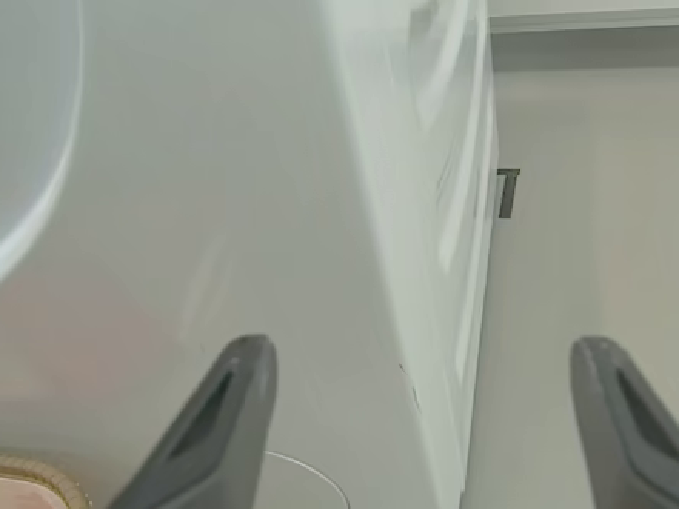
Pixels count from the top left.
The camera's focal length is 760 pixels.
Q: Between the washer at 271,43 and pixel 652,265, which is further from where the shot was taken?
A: That's pixel 652,265.
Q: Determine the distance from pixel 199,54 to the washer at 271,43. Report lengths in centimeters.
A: They're about 2.5 centimeters apart.
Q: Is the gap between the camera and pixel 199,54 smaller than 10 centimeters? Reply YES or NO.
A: NO
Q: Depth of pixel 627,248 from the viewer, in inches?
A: Its depth is about 26.2 inches.
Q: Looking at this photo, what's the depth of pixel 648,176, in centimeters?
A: It's about 74.0 centimeters away.
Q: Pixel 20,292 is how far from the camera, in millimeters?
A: About 347 millimeters.
